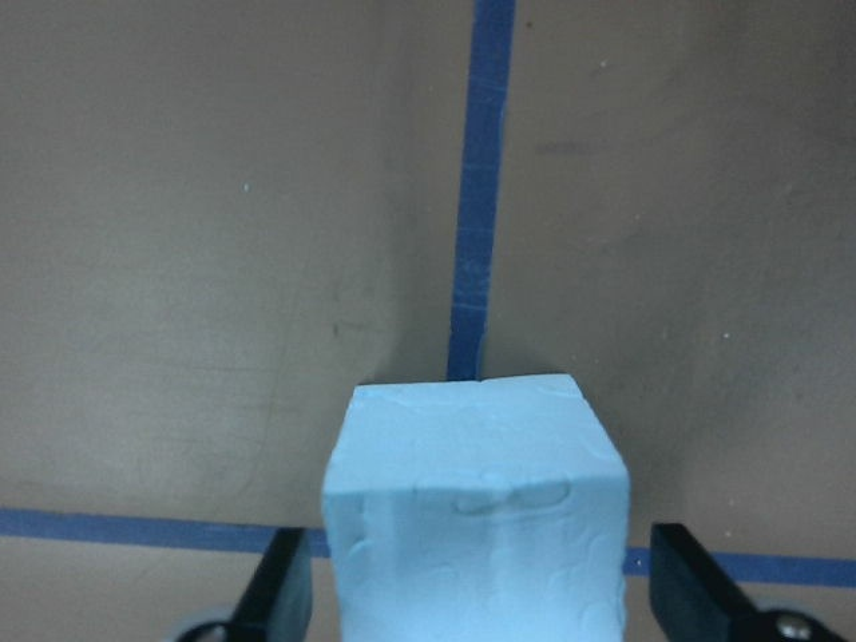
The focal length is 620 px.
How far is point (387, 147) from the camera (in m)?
0.160
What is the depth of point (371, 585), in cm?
12.3
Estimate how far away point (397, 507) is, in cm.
12.0
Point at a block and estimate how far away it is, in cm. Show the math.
Location: (476, 498)
Endpoints: (323, 508), (627, 508)
Apparent size = 627 - 323 = 304 px
Actual size: about 5.9 cm
Distance from the camera = focal length * actual size / apparent size = 620 * 5.9 / 304 = 12.0 cm
